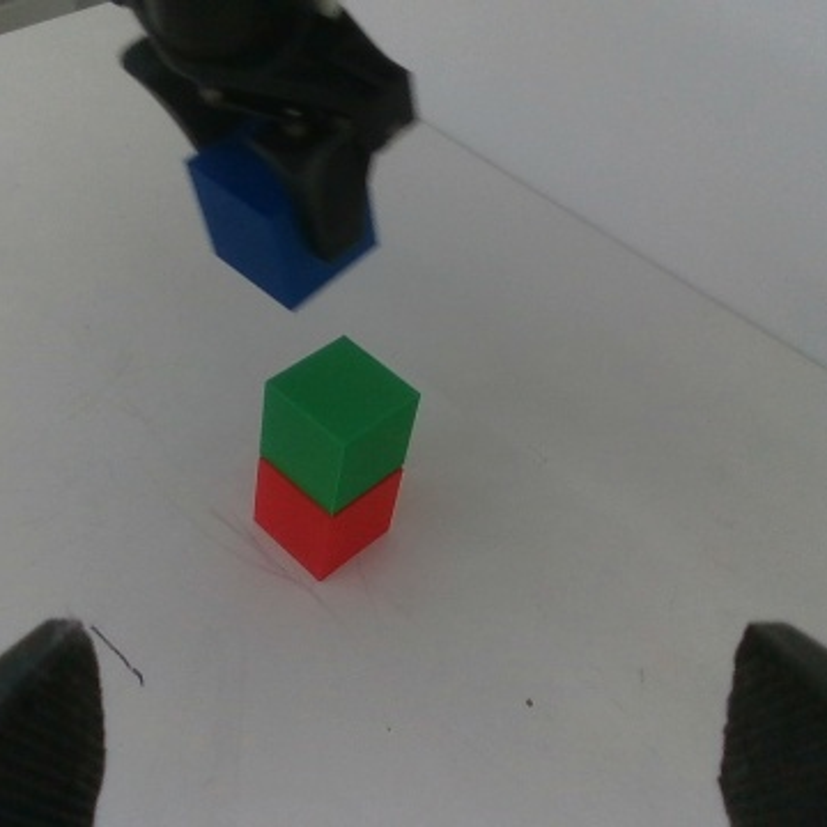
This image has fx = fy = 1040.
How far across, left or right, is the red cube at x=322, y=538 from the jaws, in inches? Left 1.0 inches.
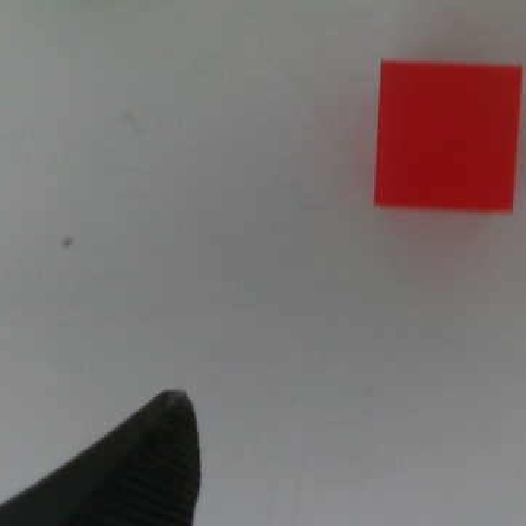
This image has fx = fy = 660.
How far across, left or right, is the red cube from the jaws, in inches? Right 1.0 inches.
